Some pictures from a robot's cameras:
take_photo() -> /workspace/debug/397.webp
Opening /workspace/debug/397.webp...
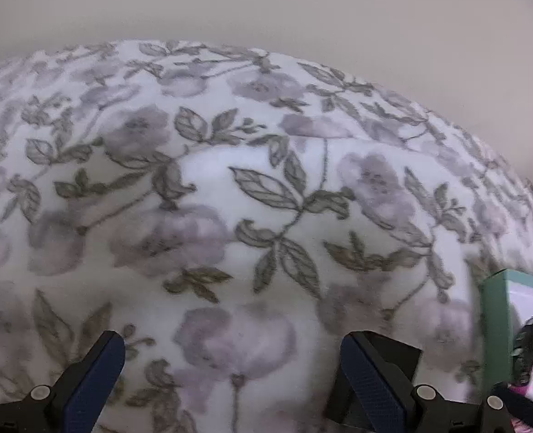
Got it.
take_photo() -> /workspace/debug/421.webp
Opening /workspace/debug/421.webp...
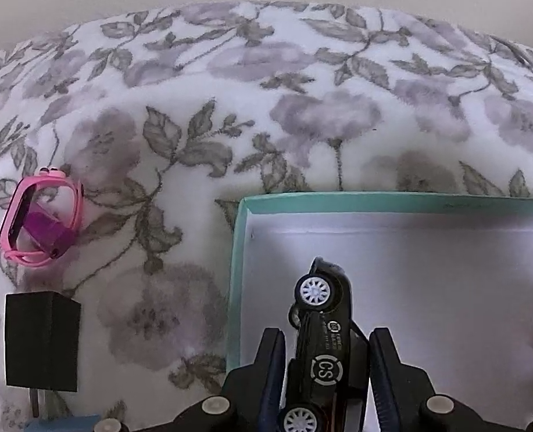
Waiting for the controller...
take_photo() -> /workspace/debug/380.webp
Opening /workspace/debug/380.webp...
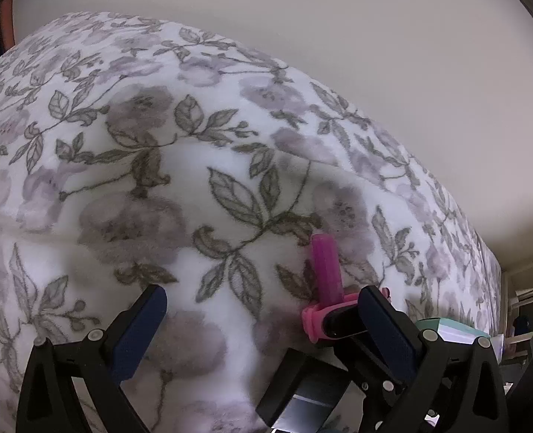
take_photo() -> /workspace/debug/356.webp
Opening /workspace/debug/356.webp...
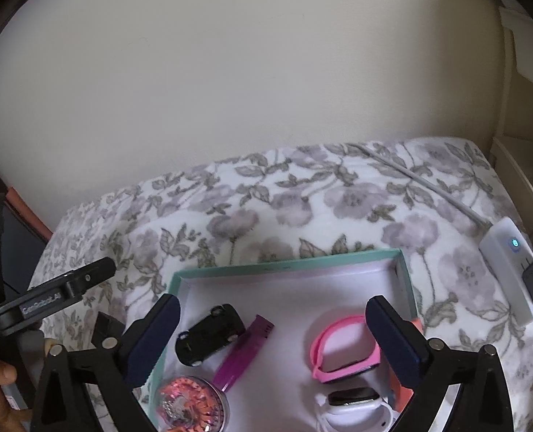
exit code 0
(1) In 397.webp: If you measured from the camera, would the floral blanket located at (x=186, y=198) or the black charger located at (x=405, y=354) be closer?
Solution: the black charger
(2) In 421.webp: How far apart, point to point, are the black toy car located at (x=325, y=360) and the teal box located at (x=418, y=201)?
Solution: 0.103 metres
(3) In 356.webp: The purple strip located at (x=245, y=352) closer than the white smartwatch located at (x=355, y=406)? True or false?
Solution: false
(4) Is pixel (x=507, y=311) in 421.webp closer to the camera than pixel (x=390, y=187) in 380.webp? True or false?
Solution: true
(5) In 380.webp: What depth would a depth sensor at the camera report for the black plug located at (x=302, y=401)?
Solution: 0.095 metres
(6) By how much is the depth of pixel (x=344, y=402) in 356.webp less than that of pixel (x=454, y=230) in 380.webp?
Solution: 0.164 metres
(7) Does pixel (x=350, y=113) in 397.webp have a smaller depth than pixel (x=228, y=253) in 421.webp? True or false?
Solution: false
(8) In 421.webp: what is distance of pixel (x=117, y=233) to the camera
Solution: 0.203 metres
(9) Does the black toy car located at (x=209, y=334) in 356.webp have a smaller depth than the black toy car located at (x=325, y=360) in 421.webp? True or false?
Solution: false
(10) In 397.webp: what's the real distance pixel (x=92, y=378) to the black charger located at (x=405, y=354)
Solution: 0.150 metres
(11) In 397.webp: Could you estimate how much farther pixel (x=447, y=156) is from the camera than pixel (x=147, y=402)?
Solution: 0.155 metres
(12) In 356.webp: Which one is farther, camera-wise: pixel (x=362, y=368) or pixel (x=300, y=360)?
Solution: pixel (x=300, y=360)
